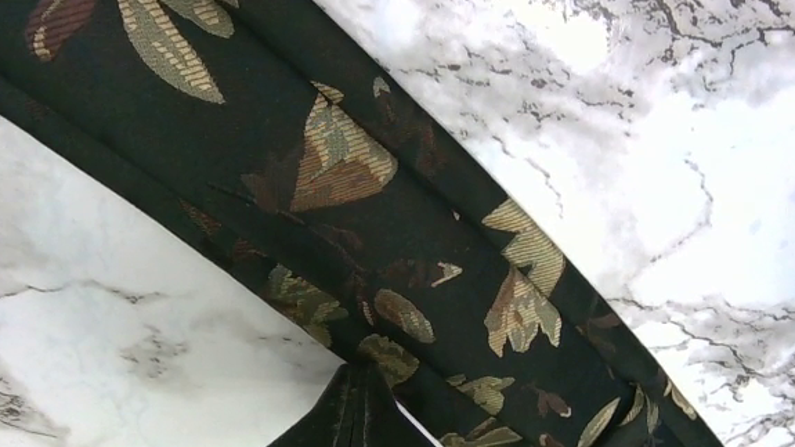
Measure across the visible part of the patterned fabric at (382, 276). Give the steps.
Physical size: about 5.8 cm
Endpoints: (330, 347), (470, 158)
Size in pixels = sqrt((470 - 330)^2 + (347 - 158)^2) = 235 px
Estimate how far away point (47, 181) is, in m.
0.111
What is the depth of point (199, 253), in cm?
12.5
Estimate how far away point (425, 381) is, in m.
0.145
